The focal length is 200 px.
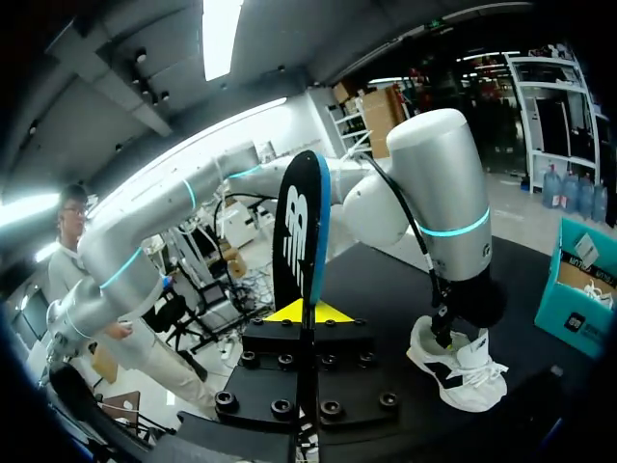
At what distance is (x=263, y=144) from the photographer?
5.132ft

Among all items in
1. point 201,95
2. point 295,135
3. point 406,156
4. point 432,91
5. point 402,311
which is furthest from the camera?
point 295,135

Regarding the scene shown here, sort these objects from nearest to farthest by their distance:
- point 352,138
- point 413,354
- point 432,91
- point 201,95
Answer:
point 413,354
point 432,91
point 201,95
point 352,138

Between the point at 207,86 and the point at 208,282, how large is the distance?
3858 millimetres

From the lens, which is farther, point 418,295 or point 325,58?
point 325,58

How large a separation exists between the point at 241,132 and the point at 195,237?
2.58m

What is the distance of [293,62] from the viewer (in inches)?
144.76

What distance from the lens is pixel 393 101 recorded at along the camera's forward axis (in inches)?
107.75

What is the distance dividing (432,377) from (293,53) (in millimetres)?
5115

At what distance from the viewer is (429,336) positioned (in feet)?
1.11

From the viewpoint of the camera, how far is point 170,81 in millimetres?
2142

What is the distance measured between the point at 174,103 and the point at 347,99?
395.8 cm

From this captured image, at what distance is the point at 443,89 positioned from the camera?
2.67 metres

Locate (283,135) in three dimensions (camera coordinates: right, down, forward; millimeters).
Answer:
(-635, -2225, 4567)

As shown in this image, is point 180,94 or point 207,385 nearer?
point 207,385

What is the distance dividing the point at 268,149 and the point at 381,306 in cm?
145.8

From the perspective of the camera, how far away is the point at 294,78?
4.22 meters

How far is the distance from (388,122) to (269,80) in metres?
3.14

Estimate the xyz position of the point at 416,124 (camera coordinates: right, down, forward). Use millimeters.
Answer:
(98, -94, 151)

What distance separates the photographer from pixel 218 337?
1.70 m

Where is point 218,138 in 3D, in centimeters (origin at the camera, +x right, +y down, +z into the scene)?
(-209.5, -203.5, 401.7)

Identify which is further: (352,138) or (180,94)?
(352,138)

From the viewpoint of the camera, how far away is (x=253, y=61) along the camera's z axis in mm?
2998
